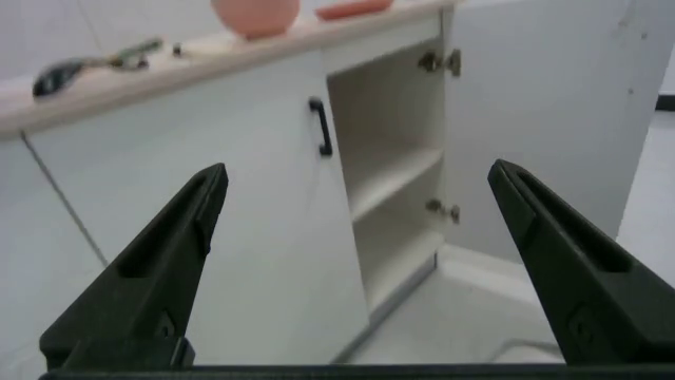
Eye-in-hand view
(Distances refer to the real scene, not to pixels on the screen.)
### what is distance between the point at 87,148 and the point at 368,129
Answer in a sentence.
A straight line from the point at 87,148 to the point at 368,129 would be 0.791 meters long.

### Is the point at 77,184 more distant from the camera than 0.5 meters?
no

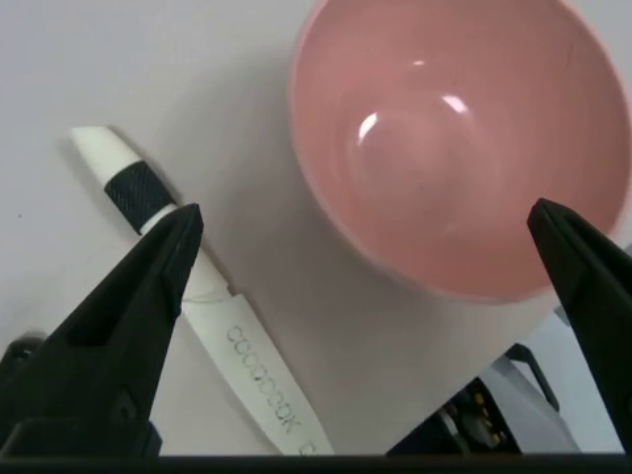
### what is distance between the point at 419,30 and the bowl located at 462,133
Answer in a sentence.
A straight line from the point at 419,30 to the bowl located at 462,133 would be 0.061 meters long.

### Is the bowl located at 462,133 more distant from the camera than 0.5 meters?
no

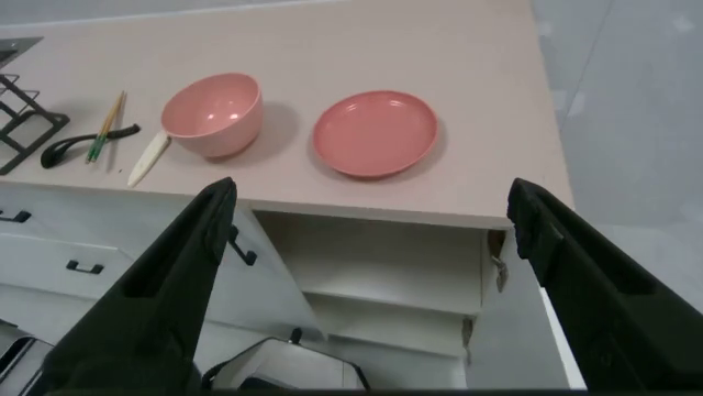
### what is distance between the point at 397,244 and the open cabinet located at 383,264
Answer in a sentence.
A straight line from the point at 397,244 to the open cabinet located at 383,264 would be 0.054 meters long.

### Is the open cabinet located at 383,264 more distant from the camera than 1 meter?
no

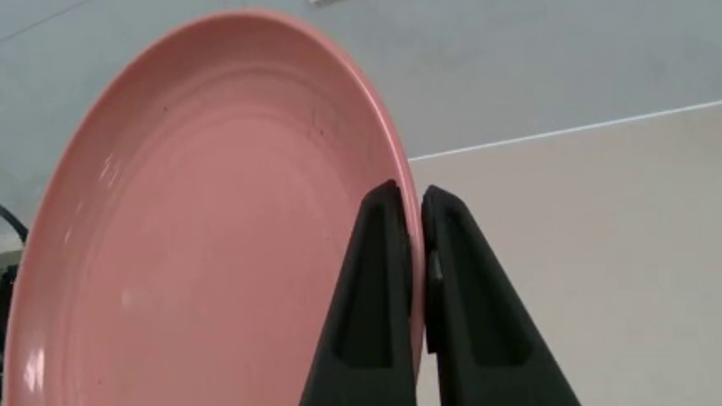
### what is distance between the plate located at 196,286 and the point at 251,336
Answer in a sentence.
A straight line from the plate located at 196,286 to the point at 251,336 would be 0.027 meters long.

### Is the plate located at 196,286 more distant from the camera than 0.072 meters?
yes

